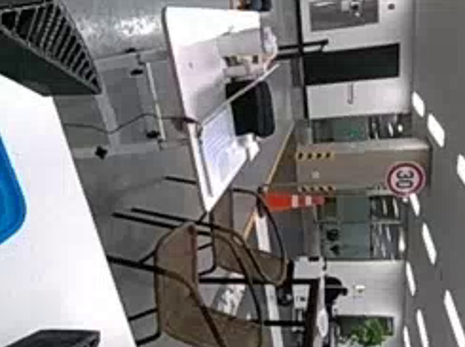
If you sort the round white sign and the orange cone by negative x ascending, which is at index 0, the round white sign or the orange cone?

the round white sign

Is it wrong to say the round white sign isn't to the left of the orange cone?

no

